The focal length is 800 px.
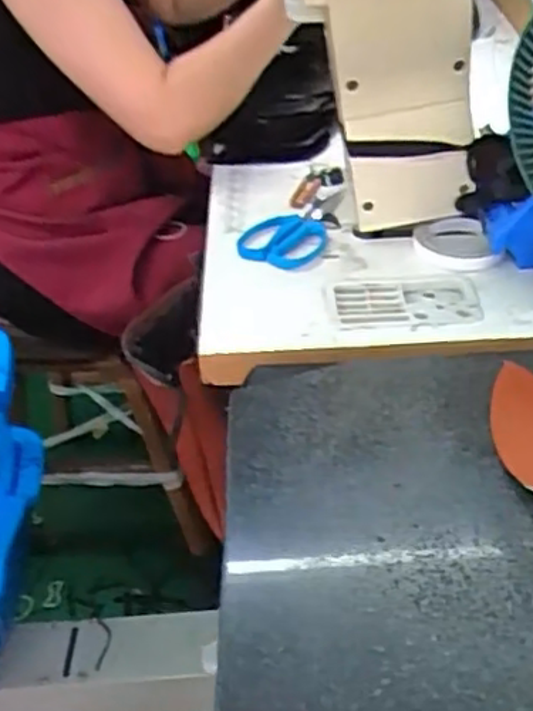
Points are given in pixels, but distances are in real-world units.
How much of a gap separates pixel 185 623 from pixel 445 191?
25.36 inches

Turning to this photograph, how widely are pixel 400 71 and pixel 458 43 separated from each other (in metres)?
0.059

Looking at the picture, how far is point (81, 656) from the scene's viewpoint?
1053 mm

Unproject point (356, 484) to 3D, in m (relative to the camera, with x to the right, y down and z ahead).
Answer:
(0.066, 0.095, 0.582)

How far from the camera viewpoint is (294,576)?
1.710 feet

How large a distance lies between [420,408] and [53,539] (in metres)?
1.068

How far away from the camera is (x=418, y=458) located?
0.599 metres

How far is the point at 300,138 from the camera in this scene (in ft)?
3.624

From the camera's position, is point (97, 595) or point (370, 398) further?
point (97, 595)

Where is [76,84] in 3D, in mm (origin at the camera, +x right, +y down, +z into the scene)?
(-222, -318, 1035)

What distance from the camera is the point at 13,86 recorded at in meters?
1.075

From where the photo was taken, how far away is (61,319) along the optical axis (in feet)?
3.824

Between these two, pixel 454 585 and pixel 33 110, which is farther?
pixel 33 110

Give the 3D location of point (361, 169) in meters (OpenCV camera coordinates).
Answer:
(0.101, -0.190, 0.853)

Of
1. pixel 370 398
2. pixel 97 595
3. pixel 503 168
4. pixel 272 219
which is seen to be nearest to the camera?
pixel 370 398

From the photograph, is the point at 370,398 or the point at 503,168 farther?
the point at 503,168

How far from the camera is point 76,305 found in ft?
3.705

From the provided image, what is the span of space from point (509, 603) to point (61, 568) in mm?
1156

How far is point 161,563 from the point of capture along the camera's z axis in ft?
4.838

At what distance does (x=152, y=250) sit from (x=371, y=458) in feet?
2.083

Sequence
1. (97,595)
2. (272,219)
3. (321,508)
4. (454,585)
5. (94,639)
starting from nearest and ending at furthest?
(454,585) < (321,508) < (272,219) < (94,639) < (97,595)

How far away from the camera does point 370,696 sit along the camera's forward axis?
44.1cm

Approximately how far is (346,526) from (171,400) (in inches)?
13.57
